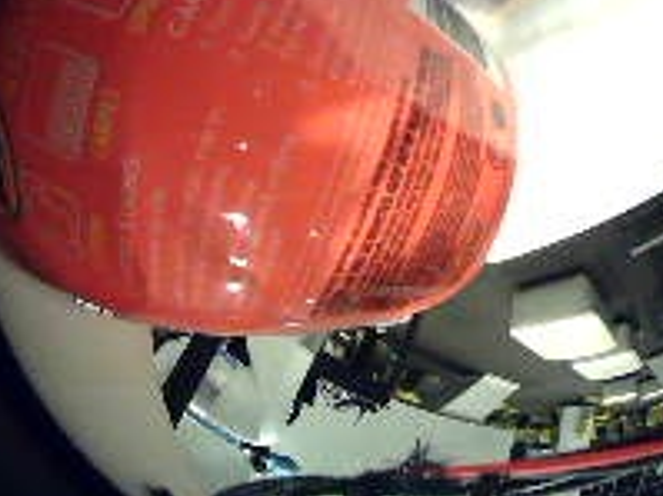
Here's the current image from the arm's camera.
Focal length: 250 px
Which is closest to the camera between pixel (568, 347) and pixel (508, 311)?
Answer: pixel (568, 347)
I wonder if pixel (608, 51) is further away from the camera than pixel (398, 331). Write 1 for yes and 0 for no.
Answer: 0
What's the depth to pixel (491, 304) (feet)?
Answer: 5 feet
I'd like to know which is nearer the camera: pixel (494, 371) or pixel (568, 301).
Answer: pixel (568, 301)
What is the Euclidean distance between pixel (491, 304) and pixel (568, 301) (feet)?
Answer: 2 feet
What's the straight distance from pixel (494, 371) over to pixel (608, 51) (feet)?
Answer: 11 feet
